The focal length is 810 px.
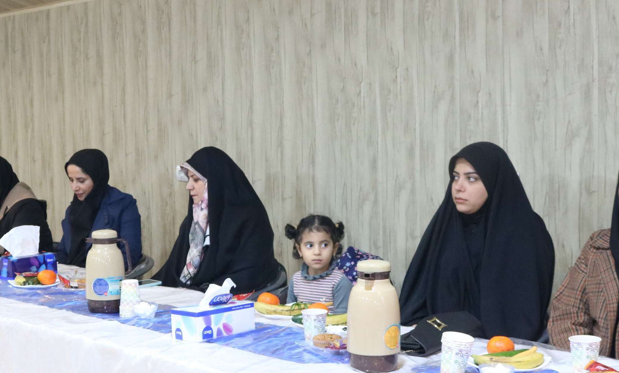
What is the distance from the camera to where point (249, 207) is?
3730 mm

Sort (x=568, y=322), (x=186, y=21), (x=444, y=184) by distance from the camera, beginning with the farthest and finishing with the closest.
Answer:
(x=186, y=21), (x=444, y=184), (x=568, y=322)

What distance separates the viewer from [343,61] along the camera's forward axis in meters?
4.22

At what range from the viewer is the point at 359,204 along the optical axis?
4226mm

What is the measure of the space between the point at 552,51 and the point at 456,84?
0.45 metres

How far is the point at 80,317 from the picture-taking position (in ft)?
7.55

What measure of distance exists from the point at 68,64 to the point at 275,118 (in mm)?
1947

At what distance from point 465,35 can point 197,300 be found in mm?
1886

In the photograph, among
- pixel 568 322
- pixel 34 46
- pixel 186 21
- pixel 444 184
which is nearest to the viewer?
pixel 568 322

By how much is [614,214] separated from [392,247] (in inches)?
64.3

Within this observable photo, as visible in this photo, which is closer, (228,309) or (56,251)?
(228,309)

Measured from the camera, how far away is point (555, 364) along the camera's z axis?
1.88m

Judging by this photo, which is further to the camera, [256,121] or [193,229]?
[256,121]

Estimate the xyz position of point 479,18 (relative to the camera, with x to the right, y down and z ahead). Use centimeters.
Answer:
(76, -75, 375)

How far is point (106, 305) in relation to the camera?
7.72 feet

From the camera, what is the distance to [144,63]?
5.17m

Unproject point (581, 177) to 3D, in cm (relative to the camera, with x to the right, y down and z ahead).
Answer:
(115, -3, 354)

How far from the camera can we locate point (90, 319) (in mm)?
2278

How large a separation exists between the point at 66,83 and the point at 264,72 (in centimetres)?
186

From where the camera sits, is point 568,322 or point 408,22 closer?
point 568,322

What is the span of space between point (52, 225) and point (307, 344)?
4375mm

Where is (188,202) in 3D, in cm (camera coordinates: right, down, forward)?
(-72, 9, 474)

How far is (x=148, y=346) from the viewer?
1.97m
